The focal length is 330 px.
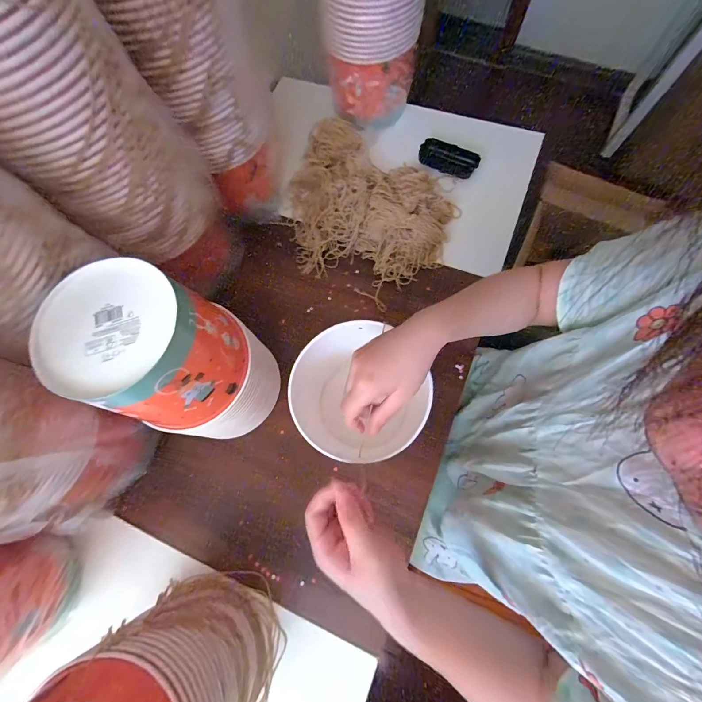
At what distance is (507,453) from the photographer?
36.5 centimetres

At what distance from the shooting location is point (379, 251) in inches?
22.05

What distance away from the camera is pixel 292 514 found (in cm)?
46.6

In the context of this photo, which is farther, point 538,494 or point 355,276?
point 355,276

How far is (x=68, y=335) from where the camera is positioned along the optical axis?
0.288 meters

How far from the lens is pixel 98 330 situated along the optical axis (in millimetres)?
292

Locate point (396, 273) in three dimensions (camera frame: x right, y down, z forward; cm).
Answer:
(7.6, -13.0, 55.1)

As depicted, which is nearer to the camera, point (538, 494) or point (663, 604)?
point (663, 604)

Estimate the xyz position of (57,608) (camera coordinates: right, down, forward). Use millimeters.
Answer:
(-382, 336, 428)

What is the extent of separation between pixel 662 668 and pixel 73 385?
429 millimetres

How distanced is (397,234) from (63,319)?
451 mm

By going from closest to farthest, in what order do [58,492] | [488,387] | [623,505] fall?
[623,505]
[58,492]
[488,387]

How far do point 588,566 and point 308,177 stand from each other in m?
0.639

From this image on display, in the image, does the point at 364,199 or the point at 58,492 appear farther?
the point at 364,199

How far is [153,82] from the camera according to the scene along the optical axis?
0.365m

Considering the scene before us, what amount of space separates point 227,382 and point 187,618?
0.834ft

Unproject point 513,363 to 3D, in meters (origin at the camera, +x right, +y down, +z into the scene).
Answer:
(0.219, 0.016, 0.443)

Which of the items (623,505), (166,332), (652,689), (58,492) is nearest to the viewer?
(652,689)

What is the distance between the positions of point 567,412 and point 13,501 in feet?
1.690

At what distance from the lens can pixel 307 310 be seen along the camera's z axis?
56.5 centimetres

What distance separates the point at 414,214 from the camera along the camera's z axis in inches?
21.43

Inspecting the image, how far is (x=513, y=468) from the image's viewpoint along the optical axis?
1.126ft
